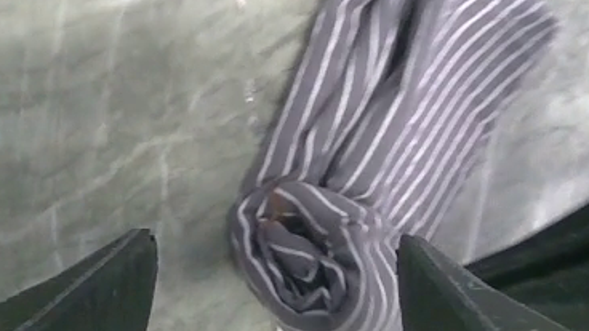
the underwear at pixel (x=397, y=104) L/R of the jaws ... right
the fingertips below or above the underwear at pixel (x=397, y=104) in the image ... below
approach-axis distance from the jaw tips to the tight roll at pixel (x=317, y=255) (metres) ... 0.020
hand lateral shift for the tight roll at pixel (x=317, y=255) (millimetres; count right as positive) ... 11
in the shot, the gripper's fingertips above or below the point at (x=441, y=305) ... above
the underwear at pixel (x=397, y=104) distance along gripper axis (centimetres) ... 8.4
